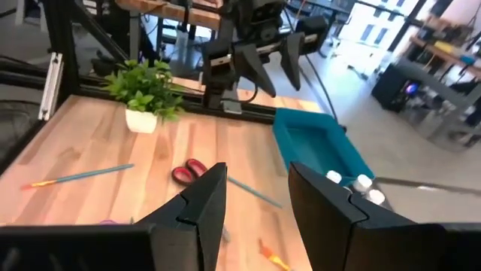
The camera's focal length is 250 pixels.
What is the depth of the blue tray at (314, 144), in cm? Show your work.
True size ≈ 23.4 cm
Edges: (274, 131), (361, 158)
Apparent size = sqrt((361 - 274)^2 + (158 - 131)^2) = 91 px
Depth = focal length * true size / apparent size = 250 * 23.4 / 91 = 64.3 cm
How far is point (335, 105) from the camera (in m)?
3.10
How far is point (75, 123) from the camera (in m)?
0.54
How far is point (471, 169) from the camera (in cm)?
266.1
